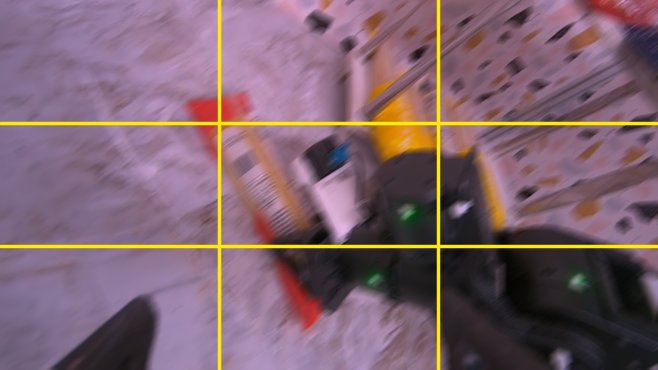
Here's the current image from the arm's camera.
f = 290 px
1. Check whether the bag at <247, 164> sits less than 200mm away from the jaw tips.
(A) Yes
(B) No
B
